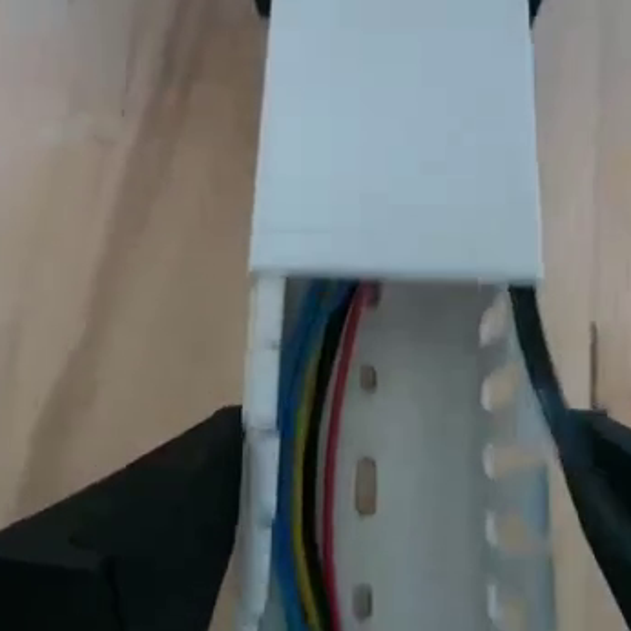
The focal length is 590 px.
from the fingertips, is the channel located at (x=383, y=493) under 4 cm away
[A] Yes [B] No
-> [A] Yes
